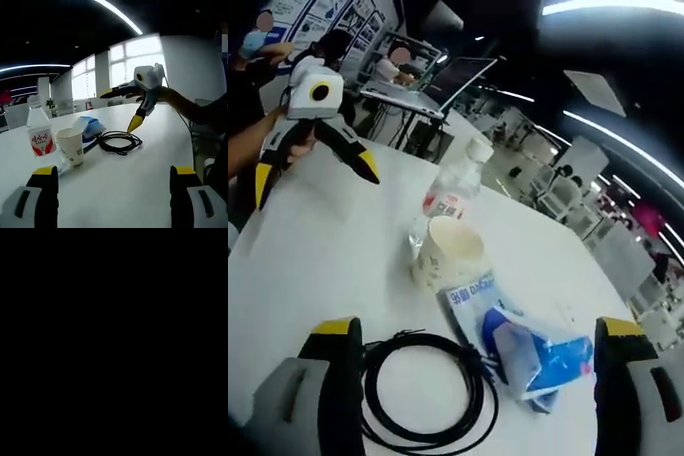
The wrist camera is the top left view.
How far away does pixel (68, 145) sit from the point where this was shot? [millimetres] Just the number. 196
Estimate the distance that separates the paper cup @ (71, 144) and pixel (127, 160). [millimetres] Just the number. 143
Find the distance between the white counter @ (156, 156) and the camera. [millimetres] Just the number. 234
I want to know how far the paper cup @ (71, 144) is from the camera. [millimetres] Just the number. 198
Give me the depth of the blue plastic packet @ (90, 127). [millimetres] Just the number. 362
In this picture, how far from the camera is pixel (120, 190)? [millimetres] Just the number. 141
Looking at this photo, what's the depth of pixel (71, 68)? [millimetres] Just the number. 4540
